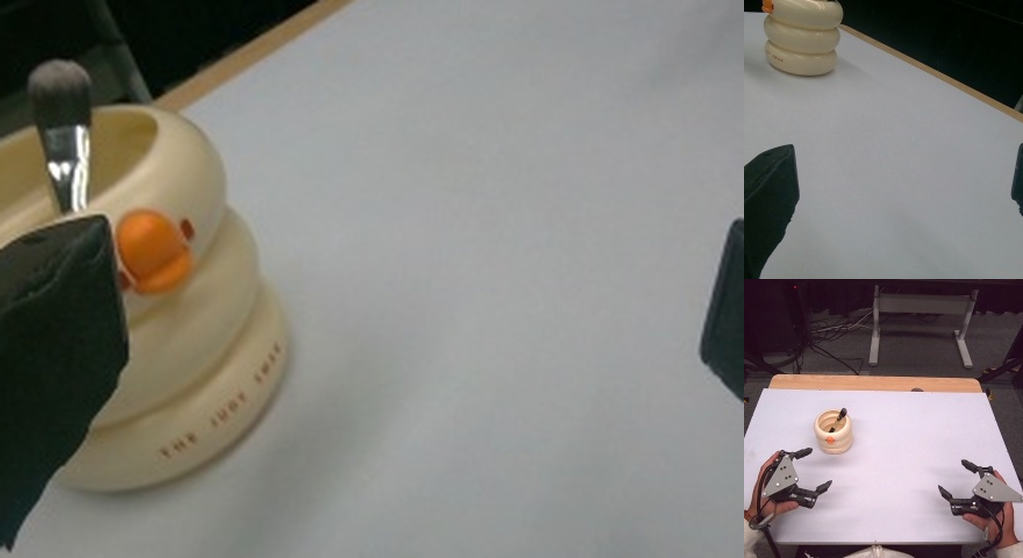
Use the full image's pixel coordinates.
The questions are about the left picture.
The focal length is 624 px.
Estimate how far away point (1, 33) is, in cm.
156.1
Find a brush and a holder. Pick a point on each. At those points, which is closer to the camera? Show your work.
Brush: pixel (64, 127), depth: about 20.7 cm
Holder: pixel (184, 339), depth: about 17.9 cm
Comparison: 17.9 < 20.7
Answer: holder
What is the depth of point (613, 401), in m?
0.195
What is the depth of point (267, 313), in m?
0.220
